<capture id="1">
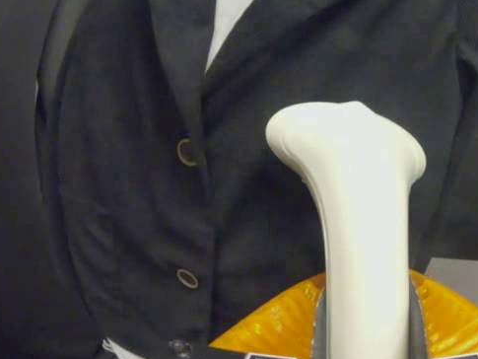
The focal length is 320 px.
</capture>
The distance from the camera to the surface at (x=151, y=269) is 0.29 metres.
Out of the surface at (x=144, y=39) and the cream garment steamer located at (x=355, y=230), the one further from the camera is the surface at (x=144, y=39).
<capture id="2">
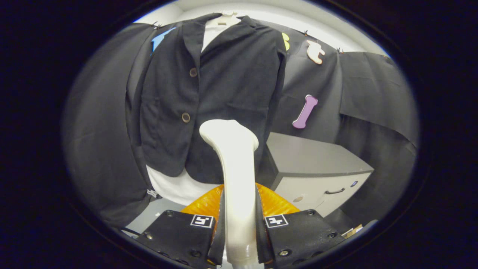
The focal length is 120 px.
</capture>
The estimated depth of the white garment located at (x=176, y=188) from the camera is 0.31 metres.
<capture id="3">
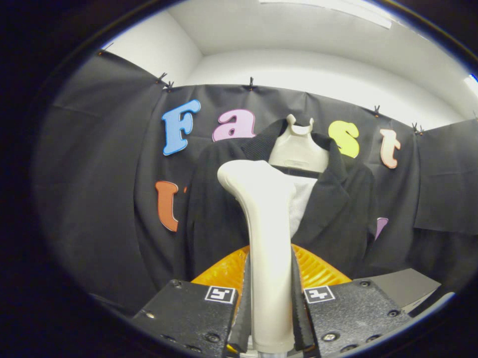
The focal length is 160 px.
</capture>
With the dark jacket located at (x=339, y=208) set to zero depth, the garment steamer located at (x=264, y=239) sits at -0.13 metres.
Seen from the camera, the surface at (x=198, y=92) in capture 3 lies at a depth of 0.80 metres.
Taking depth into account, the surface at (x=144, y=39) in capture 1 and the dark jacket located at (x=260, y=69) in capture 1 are 0.12 metres apart.
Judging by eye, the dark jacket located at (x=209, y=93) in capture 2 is 0.26 metres from the camera.
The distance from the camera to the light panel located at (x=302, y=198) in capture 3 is 0.26 metres.
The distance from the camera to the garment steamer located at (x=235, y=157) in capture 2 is 0.13 metres.
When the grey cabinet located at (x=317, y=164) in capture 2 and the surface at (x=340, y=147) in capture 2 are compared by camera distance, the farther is the surface at (x=340, y=147) in capture 2.
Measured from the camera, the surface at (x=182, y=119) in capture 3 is 0.79 metres away.
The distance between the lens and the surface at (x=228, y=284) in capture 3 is 0.08 metres.
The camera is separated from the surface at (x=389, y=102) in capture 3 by 0.64 metres.
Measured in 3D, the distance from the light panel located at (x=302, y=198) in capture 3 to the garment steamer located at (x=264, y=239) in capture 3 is 0.18 metres.
